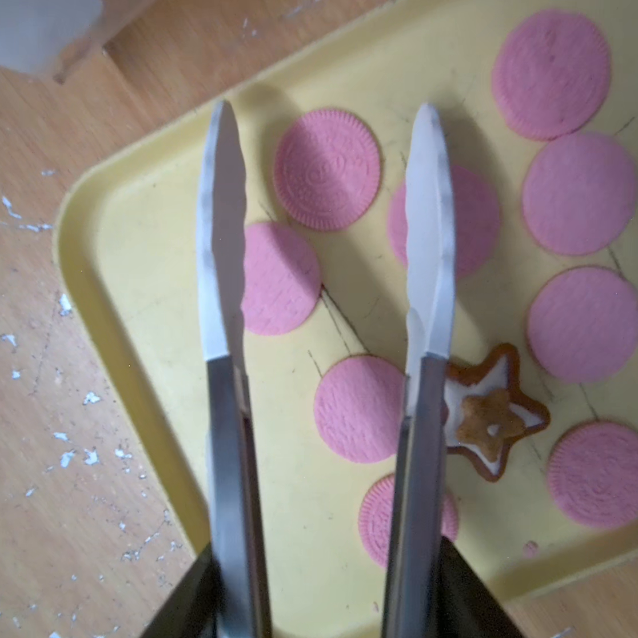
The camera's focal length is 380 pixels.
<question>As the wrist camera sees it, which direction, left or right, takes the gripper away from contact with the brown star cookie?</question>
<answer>left</answer>
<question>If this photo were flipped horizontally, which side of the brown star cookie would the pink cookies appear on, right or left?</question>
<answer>right</answer>
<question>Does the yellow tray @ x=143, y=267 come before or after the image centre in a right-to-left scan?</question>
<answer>after</answer>
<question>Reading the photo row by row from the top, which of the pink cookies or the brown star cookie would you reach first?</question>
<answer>the pink cookies</answer>
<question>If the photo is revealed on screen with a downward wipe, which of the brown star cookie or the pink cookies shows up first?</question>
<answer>the pink cookies</answer>
